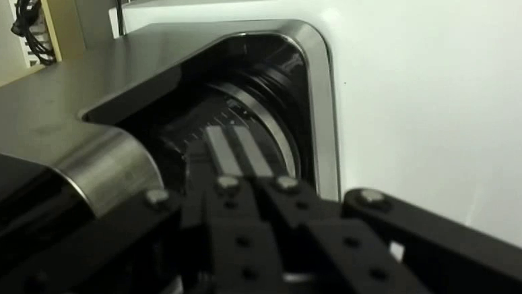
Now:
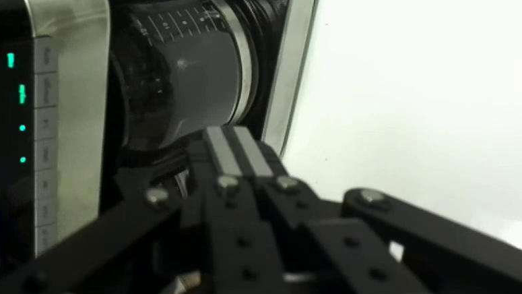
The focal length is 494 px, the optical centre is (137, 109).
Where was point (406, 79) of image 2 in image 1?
[439, 117]
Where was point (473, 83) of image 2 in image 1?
[508, 107]
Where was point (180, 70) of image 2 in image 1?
hidden
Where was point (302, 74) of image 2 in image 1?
[334, 132]
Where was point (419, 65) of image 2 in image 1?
[447, 101]
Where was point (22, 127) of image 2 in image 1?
out of view
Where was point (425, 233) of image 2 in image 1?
on the gripper
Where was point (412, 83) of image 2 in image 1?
[446, 119]
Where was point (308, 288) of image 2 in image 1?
on the gripper
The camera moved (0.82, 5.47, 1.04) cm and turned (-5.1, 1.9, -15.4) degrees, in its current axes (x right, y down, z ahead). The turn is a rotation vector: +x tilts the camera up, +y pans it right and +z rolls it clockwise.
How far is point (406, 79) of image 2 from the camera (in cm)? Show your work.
Match in image 1: (439, 117)
Lens distortion: small
With the camera's turn undone = (439, 117) rotated by (5.1, -1.9, 15.4) degrees = (409, 150)
Disparity in y = 150 − 79 = 71 px
Pixels from centre = 150 − 109 = 41 px
Depth = (focal length × move down − pixels from centre × move ahead) / disparity = (494 × 5.47 − 41 × 1.04) / 71 = (2702.18 − 42.64) / 71 = 2659.54 / 71 = 37.5 cm
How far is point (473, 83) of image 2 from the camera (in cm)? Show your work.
Match in image 1: (508, 107)
Lens distortion: small
With the camera's turn undone = (508, 107) rotated by (5.1, -1.9, 15.4) degrees = (475, 158)
Disparity in y = 158 − 83 = 75 px
Pixels from centre = 158 − 109 = 49 px
Depth = (focal length × move down − pixels from centre × move ahead) / disparity = (494 × 5.47 − 49 × 1.04) / 75 = (2702.18 − 50.96) / 75 = 2651.22 / 75 = 35.3 cm
